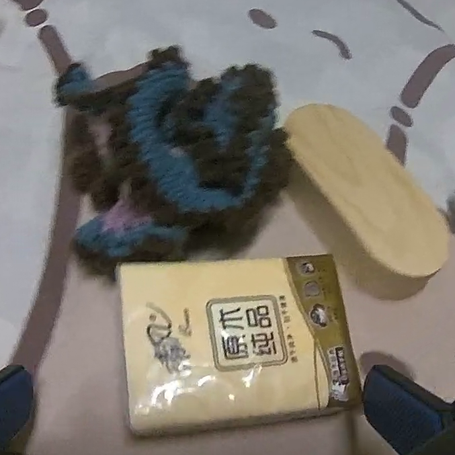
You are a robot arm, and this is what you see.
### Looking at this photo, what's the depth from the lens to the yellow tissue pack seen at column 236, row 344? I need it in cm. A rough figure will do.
15 cm

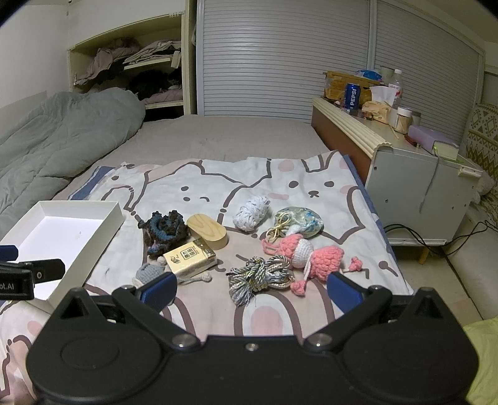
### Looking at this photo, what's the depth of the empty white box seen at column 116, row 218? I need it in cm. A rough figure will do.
41 cm

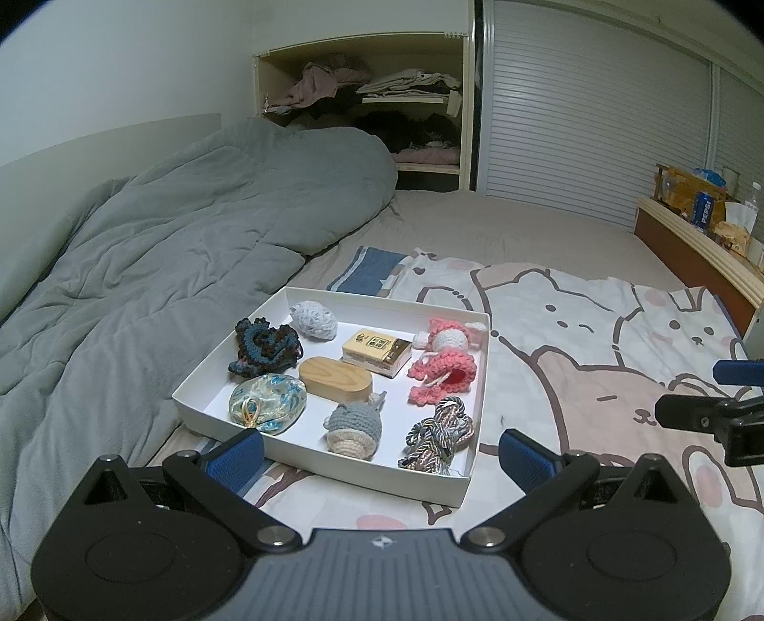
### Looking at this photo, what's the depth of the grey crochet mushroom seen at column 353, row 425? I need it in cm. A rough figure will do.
31 cm

